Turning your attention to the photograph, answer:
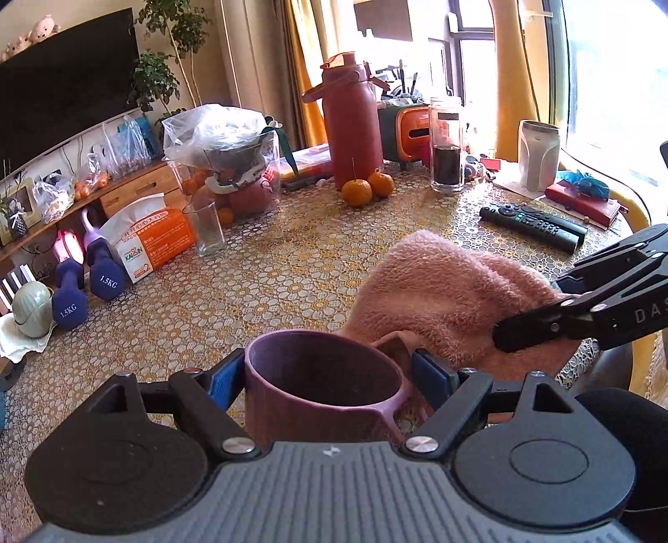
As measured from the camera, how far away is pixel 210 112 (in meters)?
0.434

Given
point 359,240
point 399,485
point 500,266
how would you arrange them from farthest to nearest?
1. point 359,240
2. point 500,266
3. point 399,485

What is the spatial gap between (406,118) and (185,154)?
44.9 centimetres

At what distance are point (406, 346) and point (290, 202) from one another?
19.30 inches

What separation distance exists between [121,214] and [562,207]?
0.758 meters

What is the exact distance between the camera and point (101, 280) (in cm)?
37.5

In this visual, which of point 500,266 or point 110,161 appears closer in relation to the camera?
point 500,266

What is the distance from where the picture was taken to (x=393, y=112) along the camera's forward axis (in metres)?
0.588

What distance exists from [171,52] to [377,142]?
5.185 feet

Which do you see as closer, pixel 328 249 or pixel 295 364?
pixel 295 364

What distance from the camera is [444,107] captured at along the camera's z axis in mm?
450

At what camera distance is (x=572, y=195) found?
0.439m

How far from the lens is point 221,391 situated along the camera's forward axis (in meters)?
0.107

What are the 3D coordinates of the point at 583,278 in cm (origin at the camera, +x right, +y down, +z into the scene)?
(16.5, 0.0, 15.5)

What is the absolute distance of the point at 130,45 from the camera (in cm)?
110.6

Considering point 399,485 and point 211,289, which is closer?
point 399,485

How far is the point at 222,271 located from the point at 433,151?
0.412 metres

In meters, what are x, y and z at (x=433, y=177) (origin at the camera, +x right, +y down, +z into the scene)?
(0.194, -0.188, 0.542)

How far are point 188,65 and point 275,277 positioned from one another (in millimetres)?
1731

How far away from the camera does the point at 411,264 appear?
6.50 inches

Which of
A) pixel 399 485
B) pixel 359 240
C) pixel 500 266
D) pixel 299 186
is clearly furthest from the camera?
pixel 299 186

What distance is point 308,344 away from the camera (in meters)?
0.166

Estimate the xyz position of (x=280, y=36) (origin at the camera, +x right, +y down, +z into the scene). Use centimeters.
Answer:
(-26.8, -130.1, 129.9)
